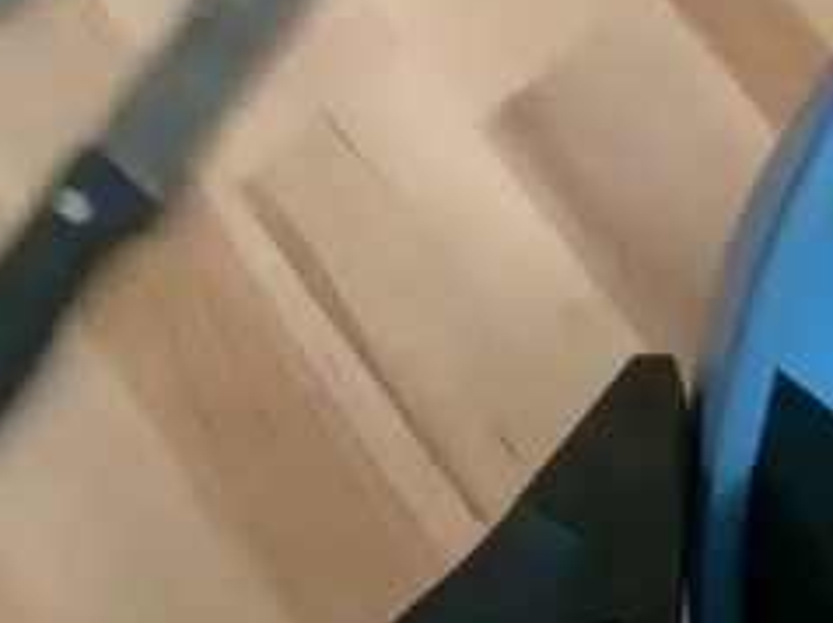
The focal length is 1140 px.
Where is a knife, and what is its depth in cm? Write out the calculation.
Location: (103, 201)
Edge pixels: (103, 133), (177, 187)
Span in the image = √((177 - 103)² + (187 - 133)²) = 92 px
True span ≈ 1.8 cm
Depth = focal length × true span / span in the image = 1140 × 1.8 / 92 = 22.3 cm
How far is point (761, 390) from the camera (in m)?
0.084
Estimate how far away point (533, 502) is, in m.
0.074
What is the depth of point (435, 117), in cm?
22.0
